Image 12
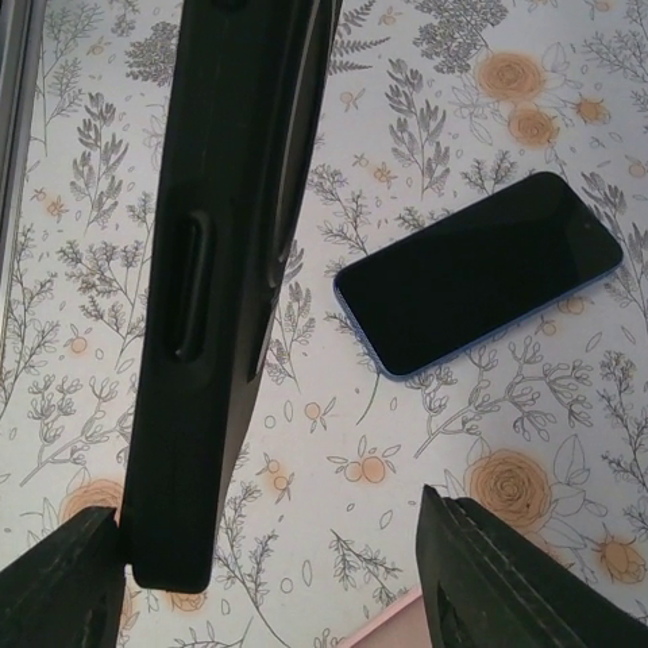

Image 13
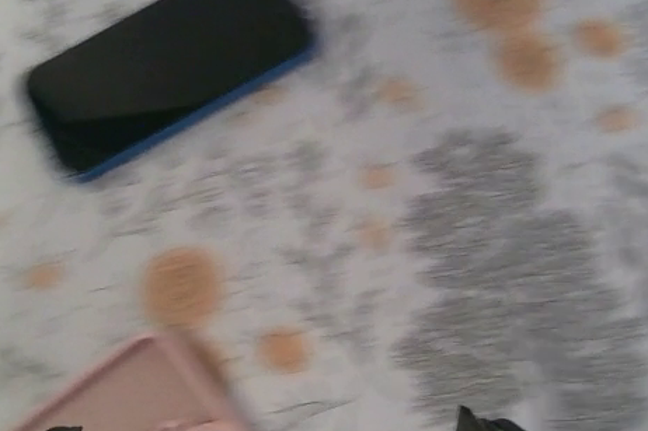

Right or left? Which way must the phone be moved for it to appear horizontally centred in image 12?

left

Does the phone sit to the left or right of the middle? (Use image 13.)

left

